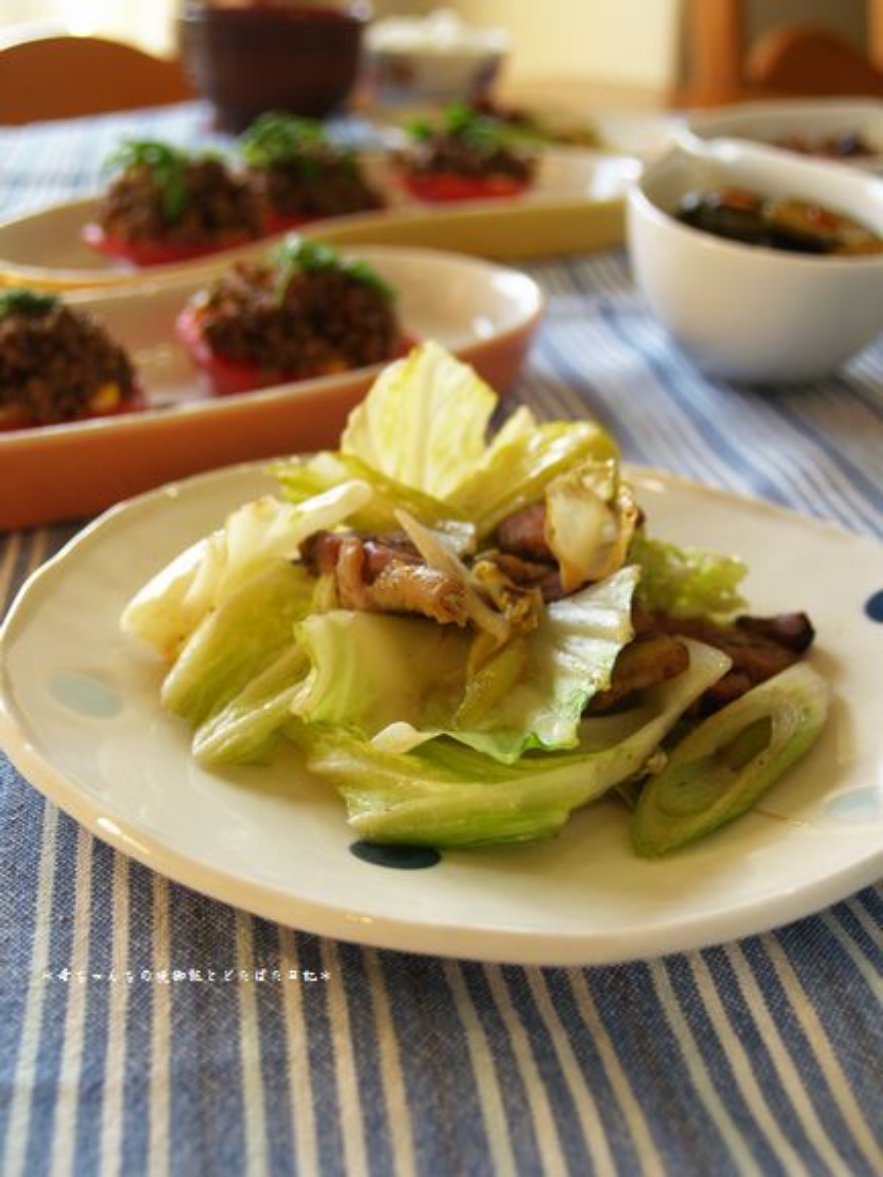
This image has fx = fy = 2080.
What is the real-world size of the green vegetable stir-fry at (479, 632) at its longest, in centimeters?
16.5 centimeters
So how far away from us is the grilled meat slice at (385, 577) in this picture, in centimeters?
51.6 centimeters
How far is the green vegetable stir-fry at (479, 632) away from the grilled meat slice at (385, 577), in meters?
0.027 meters
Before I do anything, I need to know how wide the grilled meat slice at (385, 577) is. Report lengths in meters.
0.021 meters
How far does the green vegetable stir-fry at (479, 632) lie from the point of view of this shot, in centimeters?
51.2 centimeters
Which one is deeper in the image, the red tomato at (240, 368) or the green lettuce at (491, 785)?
The red tomato
